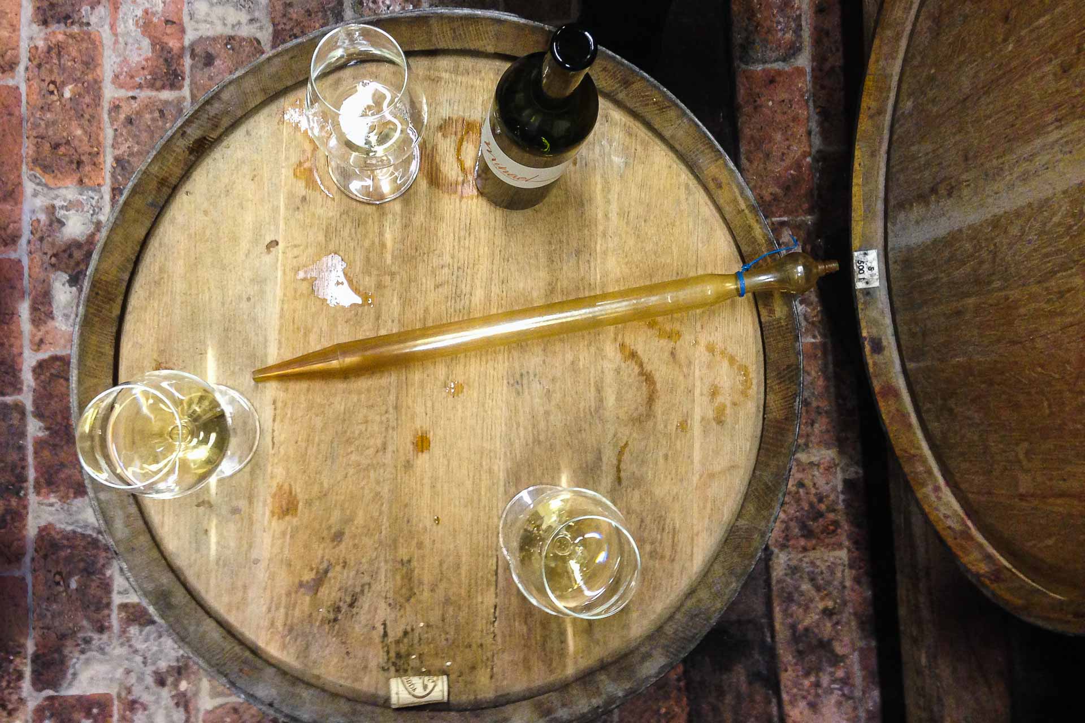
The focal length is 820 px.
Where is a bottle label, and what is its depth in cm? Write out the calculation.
Pixel: (515, 168)
Edges: (482, 146), (552, 182)
Size in pixels = sqrt((552 - 482)**2 + (182 - 146)**2) = 79 px
True size ~ 5.6 cm
Depth = focal length * true size / size in pixels = 820 * 5.6 / 79 = 58.1 cm
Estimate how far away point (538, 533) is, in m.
0.63
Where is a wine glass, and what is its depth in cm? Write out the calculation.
Pixel: (165, 434)
Edges: (76, 442), (258, 427)
Size in pixels = sqrt((258 - 76)**2 + (442 - 427)**2) = 183 px
True size ~ 13.6 cm
Depth = focal length * true size / size in pixels = 820 * 13.6 / 183 = 60.9 cm
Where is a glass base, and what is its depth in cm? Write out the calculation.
Pixel: (238, 430)
Edges: (234, 389), (238, 470)
Size in pixels = sqrt((238 - 234)**2 + (470 - 389)**2) = 81 px
True size ~ 6.1 cm
Depth = focal length * true size / size in pixels = 820 * 6.1 / 81 = 61.8 cm
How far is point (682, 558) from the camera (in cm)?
65.5
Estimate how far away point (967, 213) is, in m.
0.67
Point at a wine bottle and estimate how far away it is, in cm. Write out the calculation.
Pixel: (538, 120)
Edges: (497, 205), (582, 29)
Size in pixels = sqrt((582 - 497)**2 + (205 - 29)**2) = 195 px
True size ~ 13.2 cm
Depth = focal length * true size / size in pixels = 820 * 13.2 / 195 = 55.5 cm
